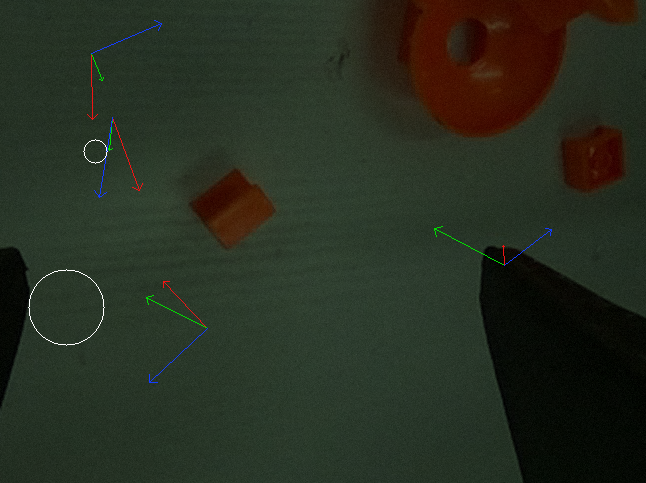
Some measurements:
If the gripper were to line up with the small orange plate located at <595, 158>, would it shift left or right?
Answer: For the small orange plate located at <595, 158>, it's right.
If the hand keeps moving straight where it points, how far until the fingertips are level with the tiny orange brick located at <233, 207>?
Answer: Estimated 33 mm.
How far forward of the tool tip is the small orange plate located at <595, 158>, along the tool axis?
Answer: Something like 74 mm.
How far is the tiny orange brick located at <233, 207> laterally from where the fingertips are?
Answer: From here, 5 mm to the left.
